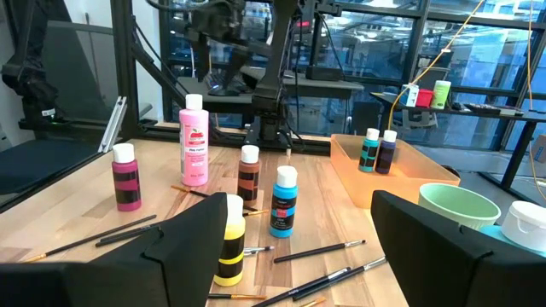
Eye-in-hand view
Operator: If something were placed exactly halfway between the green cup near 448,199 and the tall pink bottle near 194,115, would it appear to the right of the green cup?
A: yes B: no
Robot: B
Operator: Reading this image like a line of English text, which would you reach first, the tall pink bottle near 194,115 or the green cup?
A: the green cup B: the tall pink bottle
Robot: B
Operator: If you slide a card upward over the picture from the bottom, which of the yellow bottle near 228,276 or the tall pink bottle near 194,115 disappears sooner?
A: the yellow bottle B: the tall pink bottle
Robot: A
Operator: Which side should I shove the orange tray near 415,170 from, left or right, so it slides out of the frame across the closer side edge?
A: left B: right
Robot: A
